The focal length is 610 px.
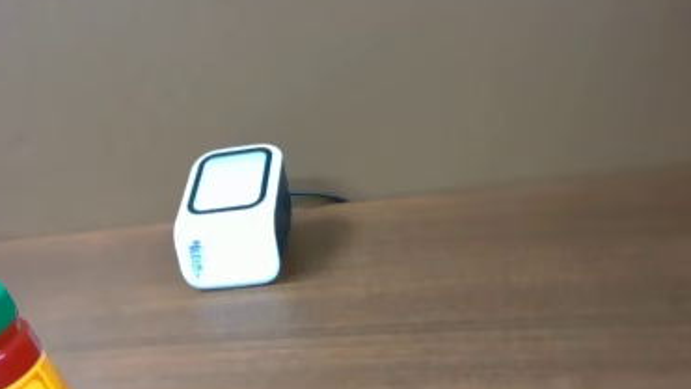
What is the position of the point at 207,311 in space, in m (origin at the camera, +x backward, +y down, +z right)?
(-0.491, 0.097, -0.113)

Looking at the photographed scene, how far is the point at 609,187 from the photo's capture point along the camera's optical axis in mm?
574

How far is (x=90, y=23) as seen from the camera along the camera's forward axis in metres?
0.592

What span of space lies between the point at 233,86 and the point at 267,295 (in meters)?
0.222

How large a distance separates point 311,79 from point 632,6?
0.954 feet

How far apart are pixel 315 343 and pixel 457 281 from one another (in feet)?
0.402

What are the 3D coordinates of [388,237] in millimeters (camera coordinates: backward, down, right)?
(-555, 40, 39)

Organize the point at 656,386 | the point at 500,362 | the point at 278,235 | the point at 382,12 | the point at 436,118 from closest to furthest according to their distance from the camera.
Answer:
the point at 656,386 < the point at 500,362 < the point at 278,235 < the point at 382,12 < the point at 436,118

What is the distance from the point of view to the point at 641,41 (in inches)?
21.43

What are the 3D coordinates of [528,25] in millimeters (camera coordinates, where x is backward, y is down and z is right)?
(-548, -150, 162)

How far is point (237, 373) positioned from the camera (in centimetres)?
41.0

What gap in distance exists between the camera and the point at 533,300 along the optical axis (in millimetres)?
432

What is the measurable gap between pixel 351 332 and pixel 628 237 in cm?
23.8

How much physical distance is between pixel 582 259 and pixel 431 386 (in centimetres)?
17.8

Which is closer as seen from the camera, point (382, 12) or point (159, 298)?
point (159, 298)

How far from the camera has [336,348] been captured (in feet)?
1.372

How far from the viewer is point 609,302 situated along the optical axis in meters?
0.415

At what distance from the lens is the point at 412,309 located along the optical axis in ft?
1.464

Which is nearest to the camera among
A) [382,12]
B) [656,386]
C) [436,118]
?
[656,386]

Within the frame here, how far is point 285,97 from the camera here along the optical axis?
60.3 cm

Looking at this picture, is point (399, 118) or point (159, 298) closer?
point (159, 298)

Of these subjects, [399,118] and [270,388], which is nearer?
[270,388]

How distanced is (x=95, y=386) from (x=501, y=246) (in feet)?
1.098
